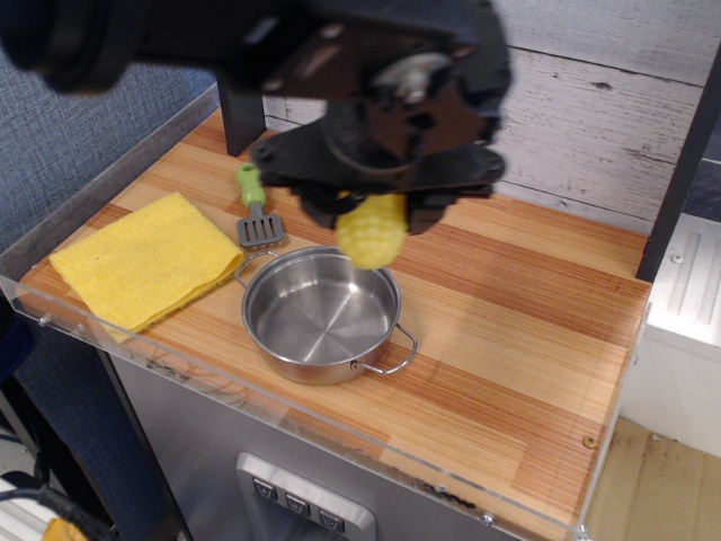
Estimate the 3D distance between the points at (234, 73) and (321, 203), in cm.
14.1
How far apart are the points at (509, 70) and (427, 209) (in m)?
0.098
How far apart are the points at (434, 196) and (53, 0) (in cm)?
20.0
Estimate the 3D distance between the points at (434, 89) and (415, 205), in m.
0.127
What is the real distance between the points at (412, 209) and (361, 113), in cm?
12.2
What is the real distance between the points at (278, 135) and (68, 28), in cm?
17.1
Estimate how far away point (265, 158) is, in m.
0.274
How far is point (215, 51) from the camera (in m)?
0.142
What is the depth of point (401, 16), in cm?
14.0
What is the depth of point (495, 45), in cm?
19.9
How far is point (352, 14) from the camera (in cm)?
13.3
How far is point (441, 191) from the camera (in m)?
0.287
